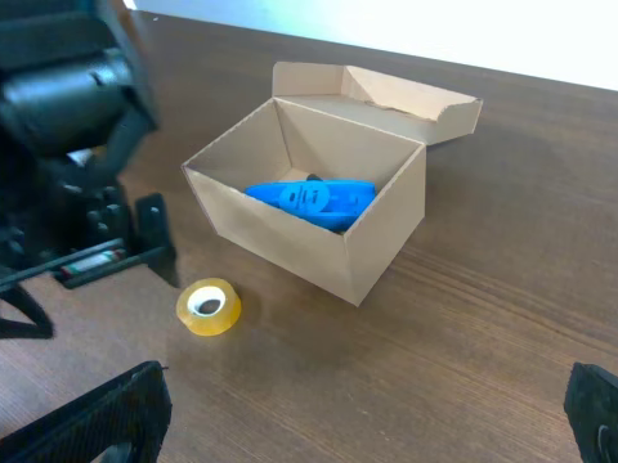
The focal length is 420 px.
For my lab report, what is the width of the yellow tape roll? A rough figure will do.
0.05m

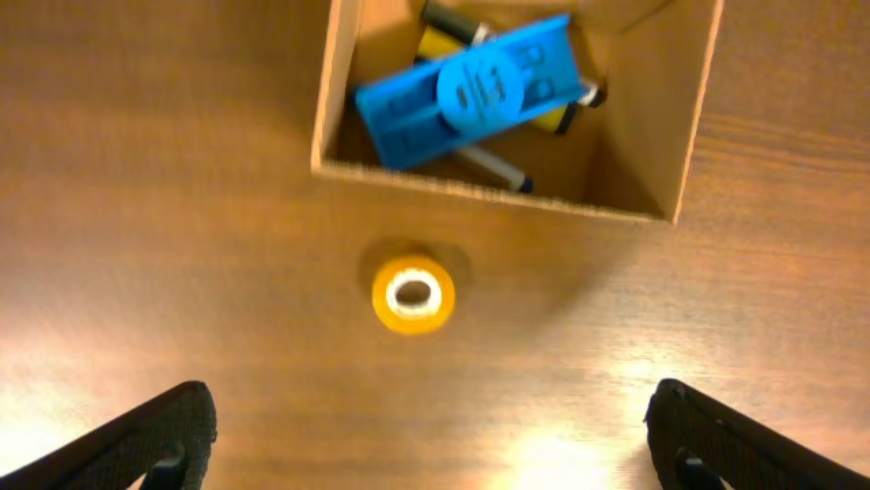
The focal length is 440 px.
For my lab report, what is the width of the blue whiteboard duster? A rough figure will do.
0.05m

